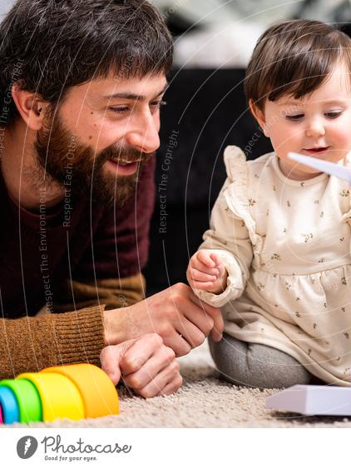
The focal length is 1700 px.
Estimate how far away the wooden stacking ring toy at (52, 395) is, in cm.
188.5
